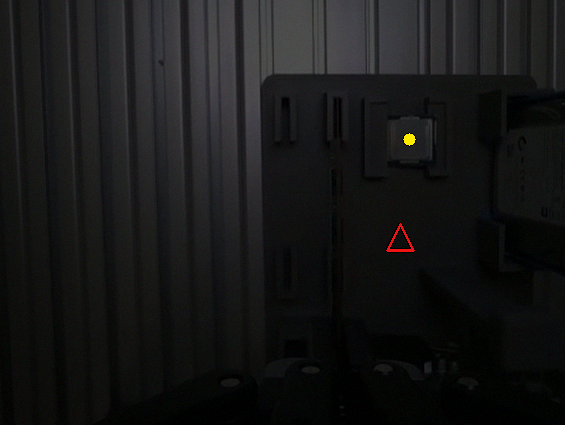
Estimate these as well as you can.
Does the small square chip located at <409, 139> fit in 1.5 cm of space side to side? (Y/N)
N

